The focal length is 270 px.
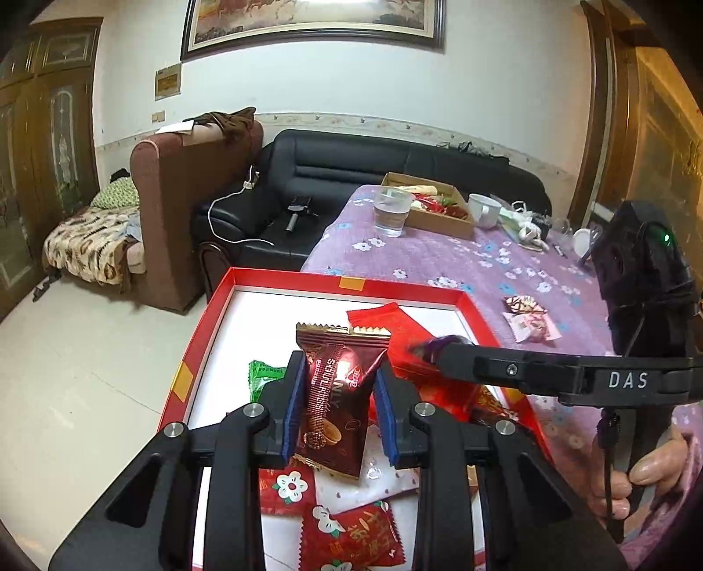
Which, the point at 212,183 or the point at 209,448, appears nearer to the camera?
the point at 209,448

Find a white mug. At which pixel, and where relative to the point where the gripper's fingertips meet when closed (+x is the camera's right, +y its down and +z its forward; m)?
[483,209], offset (0.322, -0.210, 0.388)

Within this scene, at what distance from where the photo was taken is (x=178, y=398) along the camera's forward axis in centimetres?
14.2

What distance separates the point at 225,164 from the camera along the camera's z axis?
124.2cm

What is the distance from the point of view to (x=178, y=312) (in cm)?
130.2

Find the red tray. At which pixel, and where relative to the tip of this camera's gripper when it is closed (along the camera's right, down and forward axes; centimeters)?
(281, 281), offset (-5.7, -4.2, 14.2)

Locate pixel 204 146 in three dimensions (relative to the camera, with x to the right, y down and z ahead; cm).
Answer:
(-62.6, -66.9, 103.4)

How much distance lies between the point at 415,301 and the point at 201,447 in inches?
10.40

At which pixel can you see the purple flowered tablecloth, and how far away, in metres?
(439, 259), 0.400 metres

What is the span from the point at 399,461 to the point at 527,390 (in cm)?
7.2

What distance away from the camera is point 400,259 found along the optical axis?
38.4 cm

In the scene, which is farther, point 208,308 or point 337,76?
point 337,76

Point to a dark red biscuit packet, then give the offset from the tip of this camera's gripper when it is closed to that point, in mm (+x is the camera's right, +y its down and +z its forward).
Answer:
(336,395), offset (0, 9, -26)

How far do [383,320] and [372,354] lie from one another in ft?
0.450

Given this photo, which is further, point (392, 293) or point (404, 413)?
point (392, 293)

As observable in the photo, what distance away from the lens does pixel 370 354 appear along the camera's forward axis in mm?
111

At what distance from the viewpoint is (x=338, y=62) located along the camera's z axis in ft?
4.213

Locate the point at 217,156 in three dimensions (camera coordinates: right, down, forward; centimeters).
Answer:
(-60.8, -67.2, 116.2)

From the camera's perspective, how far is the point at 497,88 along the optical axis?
117.6 centimetres

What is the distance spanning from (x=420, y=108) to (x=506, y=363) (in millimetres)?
1809

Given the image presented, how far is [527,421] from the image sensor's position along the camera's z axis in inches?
6.24
